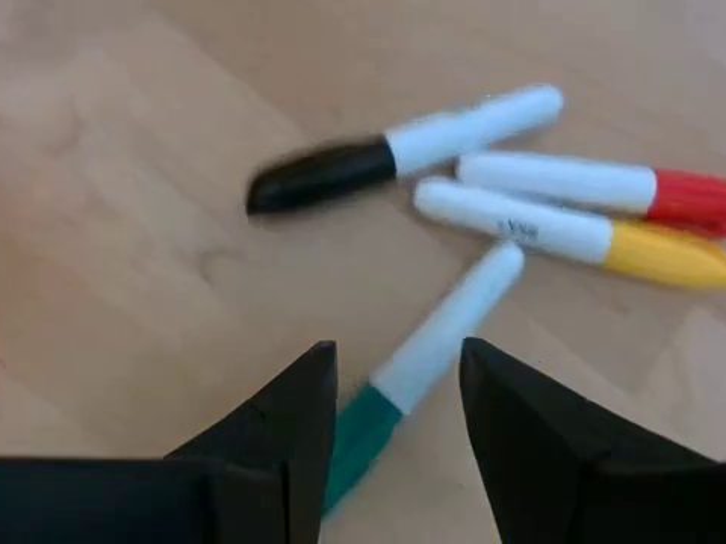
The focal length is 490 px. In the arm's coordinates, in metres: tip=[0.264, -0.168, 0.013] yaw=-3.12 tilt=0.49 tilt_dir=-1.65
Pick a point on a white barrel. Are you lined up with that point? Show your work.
White barrel: at (430, 141)
Going straight down, the gripper lands at: (386, 355)
Error right in the picture ≈ 0.011 m
Error up in the picture ≈ 0.055 m
Picture right, in the arm's axes = (cos(yaw), sin(yaw)) = (cos(-3.12), sin(-3.12)) = (-1.000, -0.022)
Picture up, in the arm's axes = (-sin(yaw), cos(yaw)) = (0.022, -1.000)
Move = error right × picture right + error up × picture up = 0.011 × (-1.000, -0.022) + 0.055 × (0.022, -1.000) = (-0.010, -0.055) m
New position = tip + move = (0.264, -0.168) + (-0.010, -0.055) = (0.254, -0.223) m
Length of the move = √((-0.010)² + (-0.055)²) = 0.056 m
Lined up (within 0.02 m)? 0.056 ≥ 0.02, so no
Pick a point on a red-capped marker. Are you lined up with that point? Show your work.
Red-capped marker: at (710, 204)
Going straight down, the gripper lands at: (386, 355)
Error right in the picture ≈ 0.086 m
Error up in the picture ≈ 0.039 m
Picture right, in the arm's axes = (cos(yaw), sin(yaw)) = (cos(-3.12), sin(-3.12)) = (-1.000, -0.022)
Picture up, in the arm's axes = (-sin(yaw), cos(yaw)) = (0.022, -1.000)
Move = error right × picture right + error up × picture up = 0.086 × (-1.000, -0.022) + 0.039 × (0.022, -1.000) = (-0.085, -0.041) m
New position = tip + move = (0.264, -0.168) + (-0.085, -0.041) = (0.179, -0.209) m
Length of the move = √((-0.085)² + (-0.041)²) = 0.094 m
Lined up (within 0.02 m)? 0.094 ≥ 0.02, so no
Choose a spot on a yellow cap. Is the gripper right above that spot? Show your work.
Yellow cap: at (658, 254)
Going straight down, the gripper lands at: (386, 355)
Error right in the picture ≈ 0.071 m
Error up in the picture ≈ 0.025 m
Picture right, in the arm's axes = (cos(yaw), sin(yaw)) = (cos(-3.12), sin(-3.12)) = (-1.000, -0.022)
Picture up, in the arm's axes = (-sin(yaw), cos(yaw)) = (0.022, -1.000)
Move = error right × picture right + error up × picture up = 0.071 × (-1.000, -0.022) + 0.025 × (0.022, -1.000) = (-0.070, -0.027) m
New position = tip + move = (0.264, -0.168) + (-0.070, -0.027) = (0.194, -0.195) m
Length of the move = √((-0.070)² + (-0.027)²) = 0.075 m
Lined up (within 0.02 m)? 0.075 ≥ 0.02, so no
